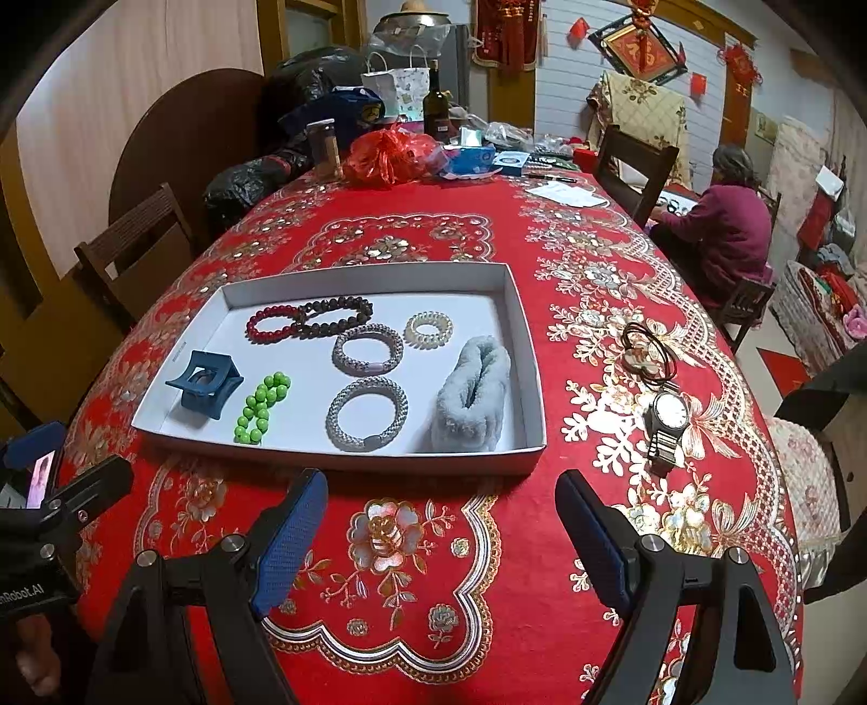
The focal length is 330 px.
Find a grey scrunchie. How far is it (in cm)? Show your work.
Location: (477, 393)
Opposite edges: (440, 389), (505, 401)
Apparent size = √((505 − 440)² + (401 − 389)²) = 66 px
Actual size ≈ 3.9 cm
Depth = focal length × actual size ÷ apparent size = 330 × 3.9 ÷ 66 = 19.5 cm
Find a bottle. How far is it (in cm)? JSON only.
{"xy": [437, 106], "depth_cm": 71.8}
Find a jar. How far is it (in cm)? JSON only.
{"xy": [324, 147], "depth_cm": 67.2}
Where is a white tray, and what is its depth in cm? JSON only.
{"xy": [534, 375], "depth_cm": 21.7}
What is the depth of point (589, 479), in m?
0.201
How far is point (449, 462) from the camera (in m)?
0.189
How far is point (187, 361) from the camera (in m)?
0.287
